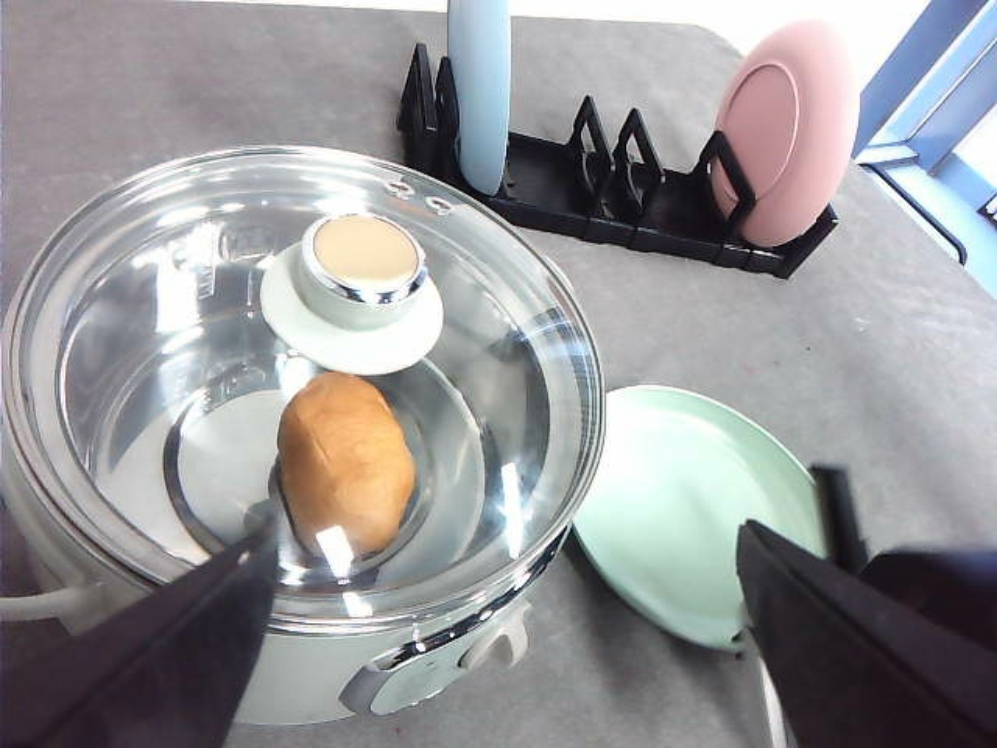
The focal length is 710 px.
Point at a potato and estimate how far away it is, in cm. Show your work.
Position in the image: (348, 466)
Edges: (281, 468), (411, 457)
Size in the image = sqrt((411 - 281)^2 + (468 - 457)^2) = 130 px
Real size: about 6.0 cm
Distance = focal length * real size / size in the image = 710 * 6.0 / 130 = 32.8 cm
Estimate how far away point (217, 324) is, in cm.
37.9
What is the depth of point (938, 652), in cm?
8.3
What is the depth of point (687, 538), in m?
0.49
